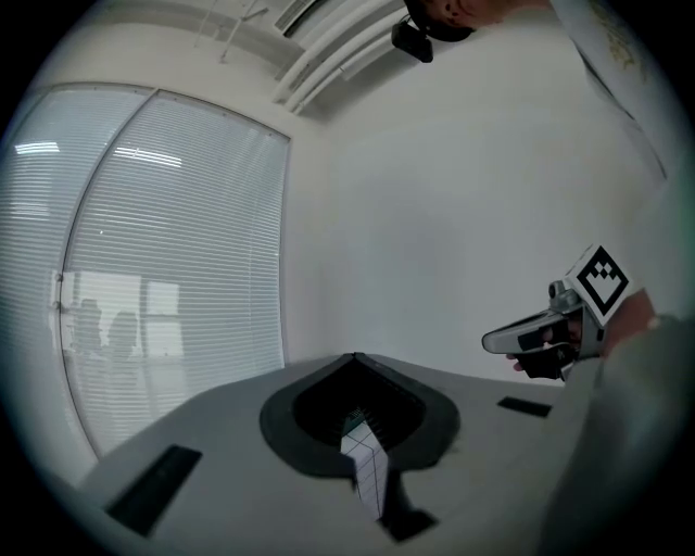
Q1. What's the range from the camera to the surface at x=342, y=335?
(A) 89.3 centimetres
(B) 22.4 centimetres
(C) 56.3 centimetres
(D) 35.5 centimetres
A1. (A)

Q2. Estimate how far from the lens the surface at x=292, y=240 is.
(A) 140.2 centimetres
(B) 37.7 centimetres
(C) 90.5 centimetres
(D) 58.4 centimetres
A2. (C)

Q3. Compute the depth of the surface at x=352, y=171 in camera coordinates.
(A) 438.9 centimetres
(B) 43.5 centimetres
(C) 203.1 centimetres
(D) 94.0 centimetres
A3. (D)

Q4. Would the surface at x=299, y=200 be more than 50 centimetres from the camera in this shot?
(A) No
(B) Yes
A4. (B)

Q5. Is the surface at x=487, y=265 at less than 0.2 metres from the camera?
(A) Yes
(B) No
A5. (B)

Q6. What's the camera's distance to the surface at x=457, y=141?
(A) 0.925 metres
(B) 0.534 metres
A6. (B)

